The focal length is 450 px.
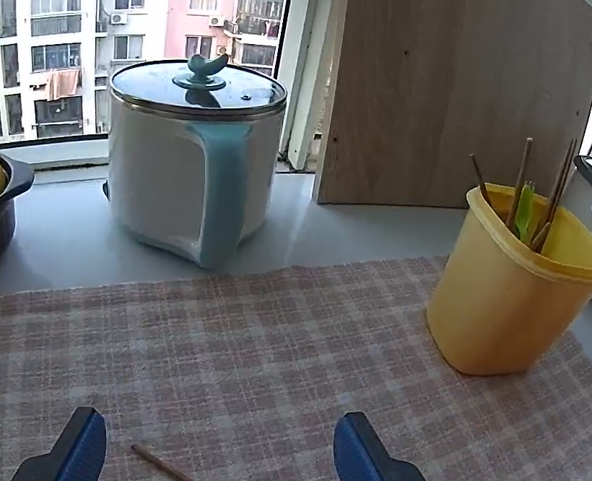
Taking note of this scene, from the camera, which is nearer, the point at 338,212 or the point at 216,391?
the point at 216,391

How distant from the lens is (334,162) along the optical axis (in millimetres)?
539

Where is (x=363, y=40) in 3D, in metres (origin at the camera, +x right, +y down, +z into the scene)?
(0.085, -0.231, 0.477)

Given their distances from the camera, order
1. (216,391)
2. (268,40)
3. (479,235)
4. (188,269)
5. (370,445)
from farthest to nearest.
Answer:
1. (268,40)
2. (188,269)
3. (479,235)
4. (216,391)
5. (370,445)

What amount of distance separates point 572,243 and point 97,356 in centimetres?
44.3

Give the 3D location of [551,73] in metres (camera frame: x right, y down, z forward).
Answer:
(0.427, -0.283, 0.606)

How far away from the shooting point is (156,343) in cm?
32.5

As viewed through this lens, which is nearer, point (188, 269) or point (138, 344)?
point (138, 344)

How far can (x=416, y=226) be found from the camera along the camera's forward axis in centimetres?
57.6

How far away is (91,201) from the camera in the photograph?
46.5 cm

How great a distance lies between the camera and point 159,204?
379 millimetres

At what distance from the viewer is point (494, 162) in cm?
64.3

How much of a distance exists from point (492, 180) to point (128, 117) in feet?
1.802

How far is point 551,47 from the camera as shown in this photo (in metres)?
0.582

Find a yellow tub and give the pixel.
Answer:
(510, 289)

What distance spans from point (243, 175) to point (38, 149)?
0.330 metres

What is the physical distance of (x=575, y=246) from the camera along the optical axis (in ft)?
1.242

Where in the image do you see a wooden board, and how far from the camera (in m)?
(452, 66), 0.535 m

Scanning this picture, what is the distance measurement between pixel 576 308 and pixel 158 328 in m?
0.356
